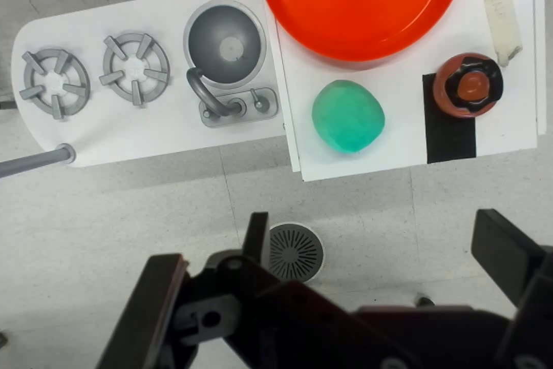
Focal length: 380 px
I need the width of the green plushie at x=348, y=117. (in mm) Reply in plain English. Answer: A grasp on the green plushie at x=348, y=117 requires a jaw opening of about 65 mm.
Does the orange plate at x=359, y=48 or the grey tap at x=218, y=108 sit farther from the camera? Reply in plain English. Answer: Between the orange plate at x=359, y=48 and the grey tap at x=218, y=108, the greater distance from the camera belongs to the grey tap.
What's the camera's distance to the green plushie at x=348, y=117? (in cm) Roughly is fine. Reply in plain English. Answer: Measured from the camera, the green plushie at x=348, y=117 is 33 cm away.
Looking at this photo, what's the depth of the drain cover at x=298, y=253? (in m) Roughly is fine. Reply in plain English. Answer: The drain cover at x=298, y=253 appears at a camera distance of 1.27 m.
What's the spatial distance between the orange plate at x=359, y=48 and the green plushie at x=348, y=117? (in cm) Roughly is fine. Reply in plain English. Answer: Measured point to point, the orange plate at x=359, y=48 and the green plushie at x=348, y=117 are 8 cm apart.
